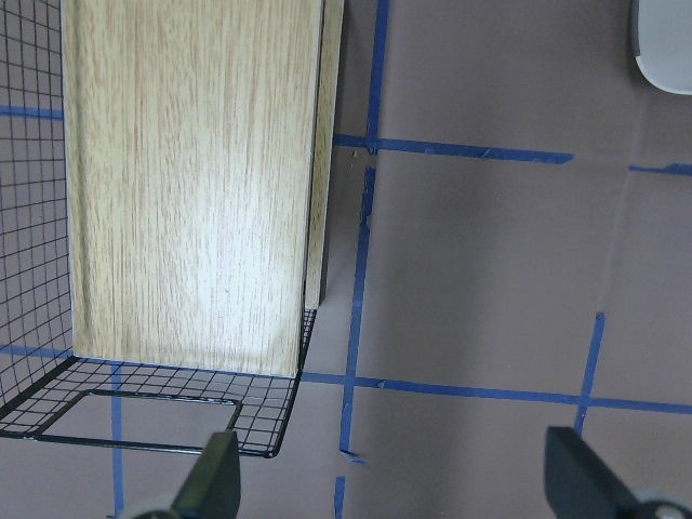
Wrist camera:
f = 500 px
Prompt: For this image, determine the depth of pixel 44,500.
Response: About 0.547 meters.

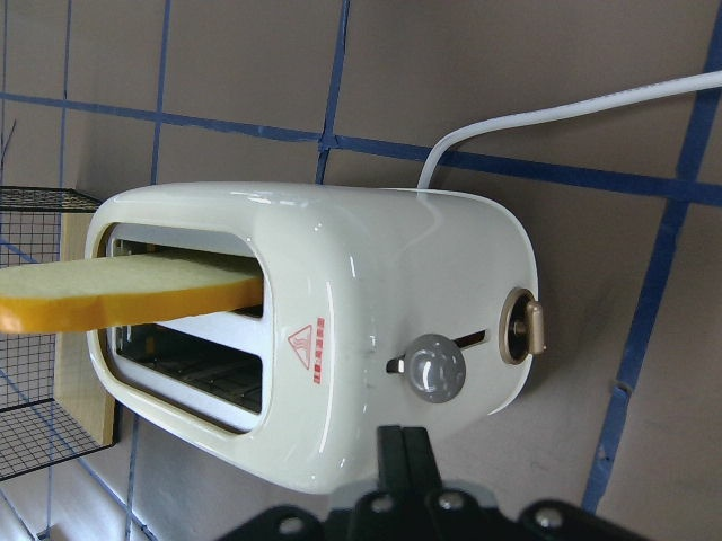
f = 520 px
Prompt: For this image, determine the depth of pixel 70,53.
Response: About 0.668 meters.

